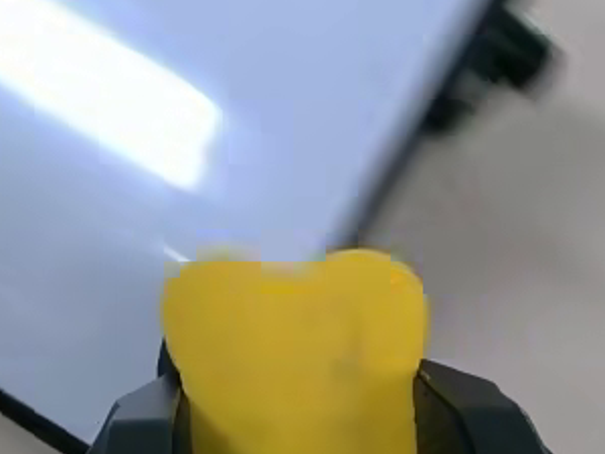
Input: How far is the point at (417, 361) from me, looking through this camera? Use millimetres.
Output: 96 millimetres
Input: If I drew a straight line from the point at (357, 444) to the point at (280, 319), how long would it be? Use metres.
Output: 0.018 metres
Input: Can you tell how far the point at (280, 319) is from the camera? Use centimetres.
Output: 9.6 centimetres
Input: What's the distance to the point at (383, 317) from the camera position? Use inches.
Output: 3.9 inches
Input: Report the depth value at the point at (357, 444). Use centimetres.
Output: 8.9 centimetres
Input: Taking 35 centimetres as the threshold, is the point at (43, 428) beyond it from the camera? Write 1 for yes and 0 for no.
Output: 0
